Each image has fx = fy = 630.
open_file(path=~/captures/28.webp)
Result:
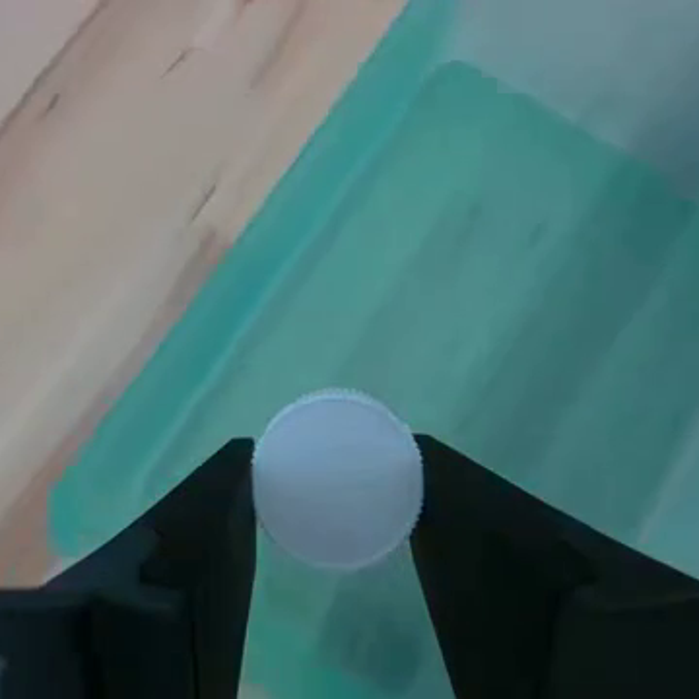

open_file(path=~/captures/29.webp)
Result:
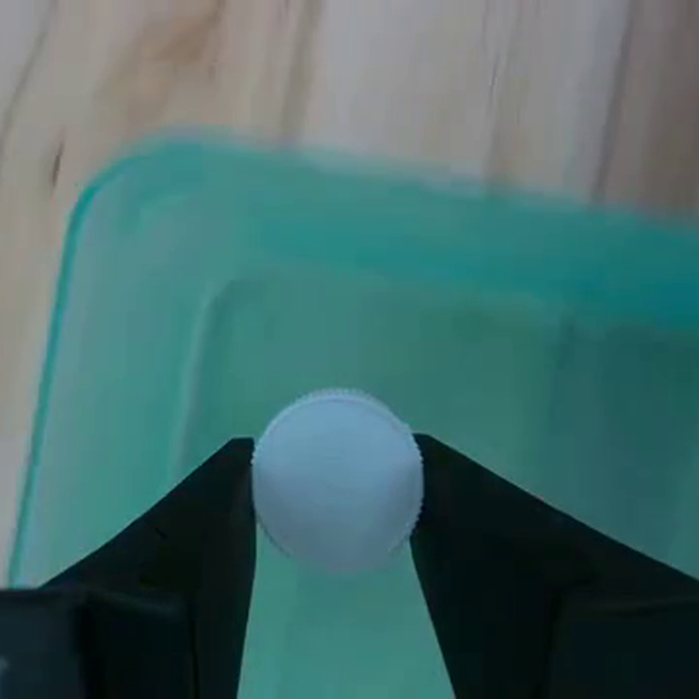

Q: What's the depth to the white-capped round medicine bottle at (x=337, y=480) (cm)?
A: 8.9 cm
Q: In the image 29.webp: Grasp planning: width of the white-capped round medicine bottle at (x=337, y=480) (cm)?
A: 2.5 cm
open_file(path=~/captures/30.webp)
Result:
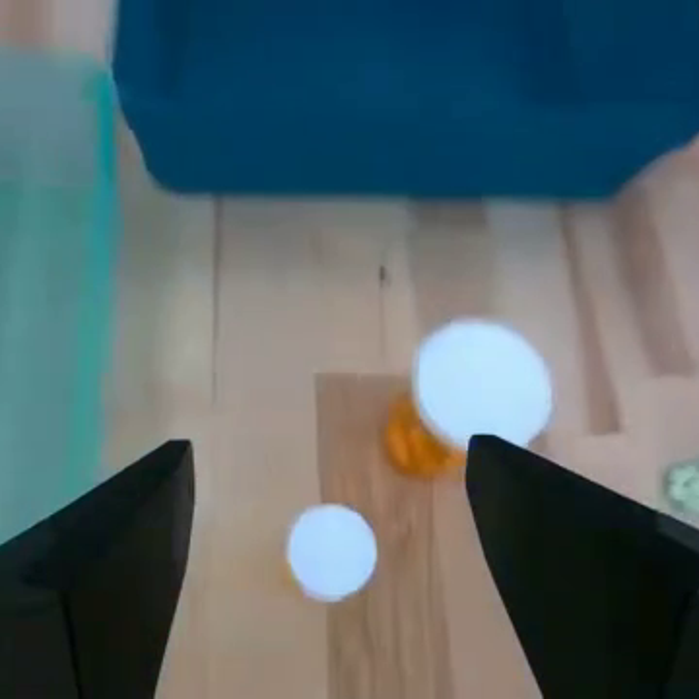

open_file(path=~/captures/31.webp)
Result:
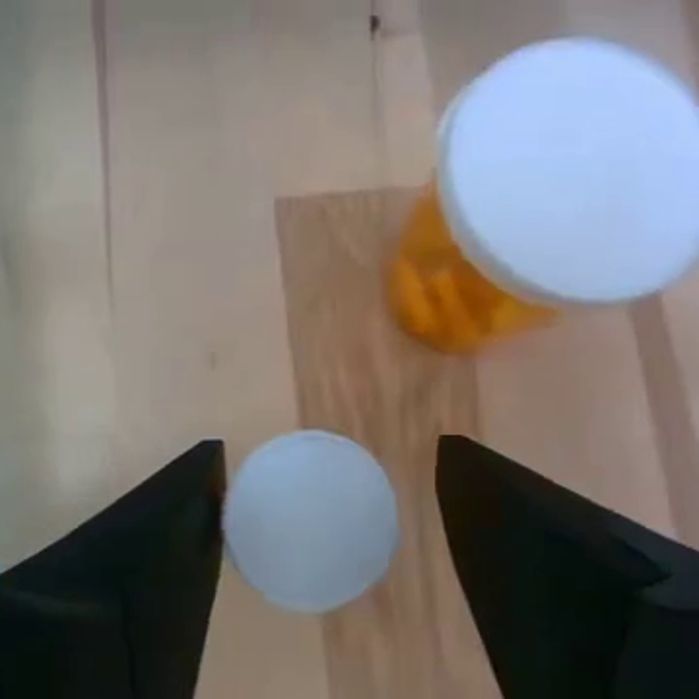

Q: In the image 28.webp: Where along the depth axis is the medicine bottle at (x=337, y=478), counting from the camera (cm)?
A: 9.1 cm
